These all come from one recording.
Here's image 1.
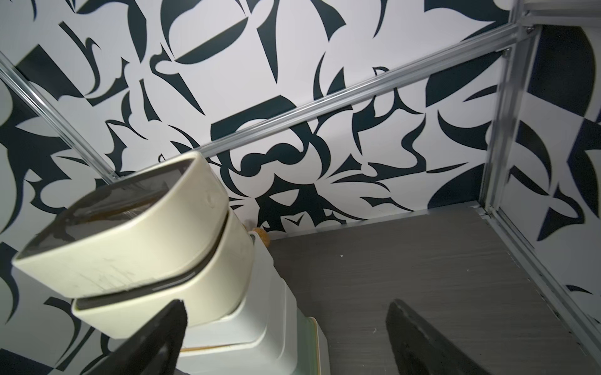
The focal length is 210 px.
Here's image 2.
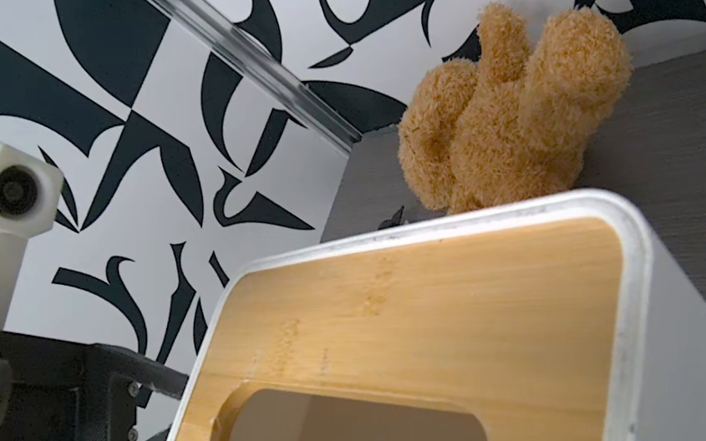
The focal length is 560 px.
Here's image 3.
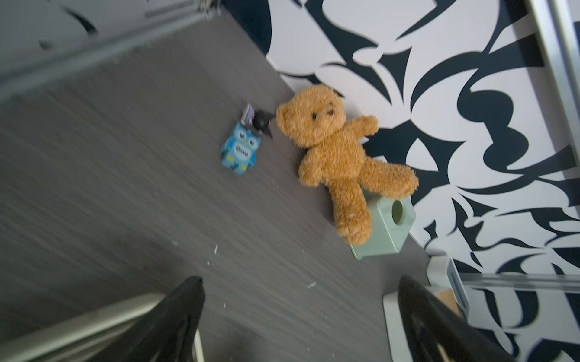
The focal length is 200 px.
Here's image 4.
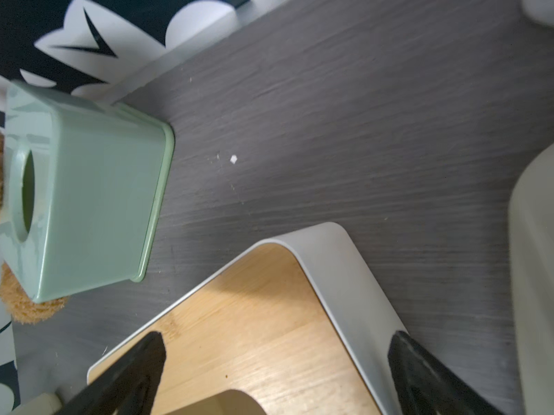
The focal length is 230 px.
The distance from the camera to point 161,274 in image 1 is 18.7 centimeters.
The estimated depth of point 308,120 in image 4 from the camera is 18.9 centimeters.
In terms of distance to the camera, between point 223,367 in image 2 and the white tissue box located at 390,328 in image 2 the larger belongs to point 223,367 in image 2.
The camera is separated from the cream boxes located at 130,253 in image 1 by 17.4 centimeters.
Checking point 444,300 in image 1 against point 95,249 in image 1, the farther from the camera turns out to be point 444,300 in image 1.
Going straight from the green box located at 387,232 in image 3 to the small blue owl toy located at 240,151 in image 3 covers 31.7 centimeters.
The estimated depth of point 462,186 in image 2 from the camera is 56.4 centimeters.
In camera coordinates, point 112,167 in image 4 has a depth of 22.9 centimeters.
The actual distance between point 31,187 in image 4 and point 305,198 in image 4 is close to 27.4 centimeters.
